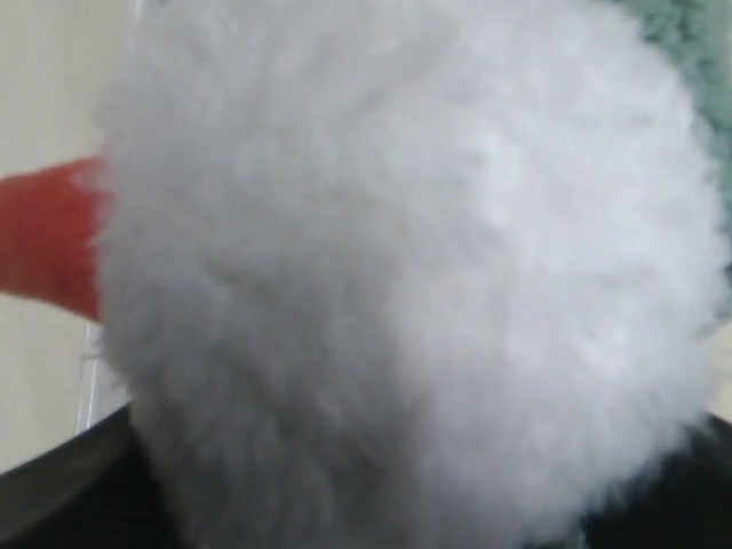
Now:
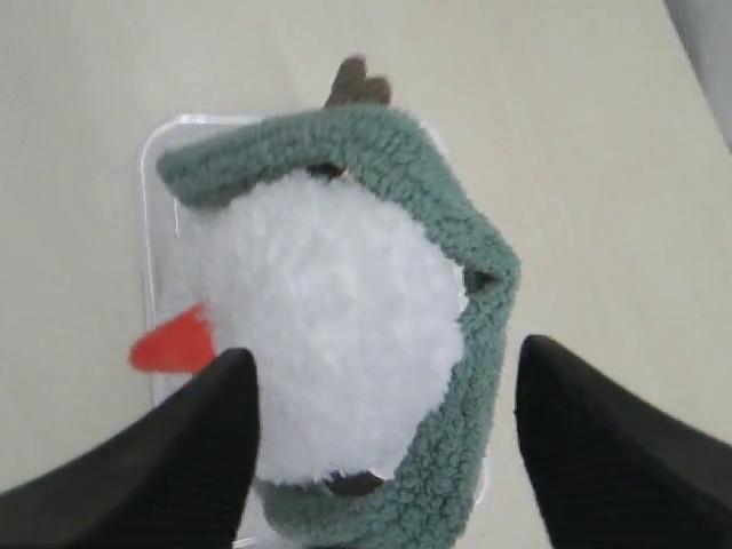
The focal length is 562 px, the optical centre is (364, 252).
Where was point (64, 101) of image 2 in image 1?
out of view
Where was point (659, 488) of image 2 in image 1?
on the gripper
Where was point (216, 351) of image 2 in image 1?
[110, 288]
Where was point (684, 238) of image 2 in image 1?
out of view
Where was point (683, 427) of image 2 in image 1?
on the gripper
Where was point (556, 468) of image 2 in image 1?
on the gripper
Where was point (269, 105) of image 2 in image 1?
out of view
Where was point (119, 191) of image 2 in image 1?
out of view
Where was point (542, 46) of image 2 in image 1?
out of view
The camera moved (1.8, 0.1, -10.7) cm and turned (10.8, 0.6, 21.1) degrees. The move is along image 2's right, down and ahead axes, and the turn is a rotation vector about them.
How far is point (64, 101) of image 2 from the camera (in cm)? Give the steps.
In image 1: out of view, so can't triangulate
Depth ≈ 34.1 cm
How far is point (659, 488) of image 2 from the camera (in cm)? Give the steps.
In image 1: it moves with the camera, so can't triangulate
Depth ≈ 6.5 cm
